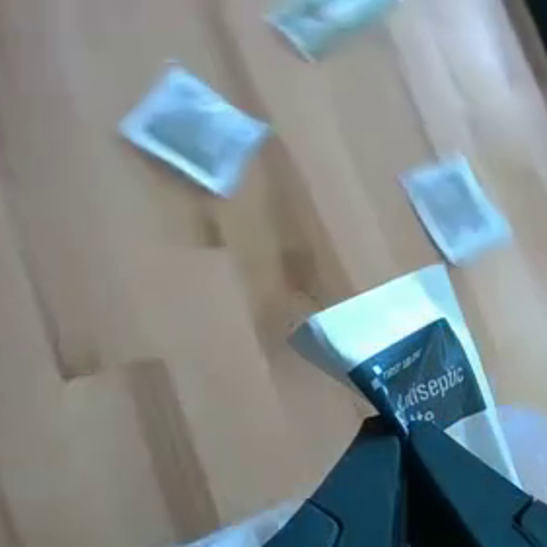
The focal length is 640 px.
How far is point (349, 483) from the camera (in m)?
0.080
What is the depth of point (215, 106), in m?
0.324
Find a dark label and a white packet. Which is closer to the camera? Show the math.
Dark label: pixel (419, 382), depth ≈ 11.3 cm
White packet: pixel (185, 125), depth ≈ 31.4 cm
Comparison: 11.3 < 31.4
Closer: dark label
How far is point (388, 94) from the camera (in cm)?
37.6
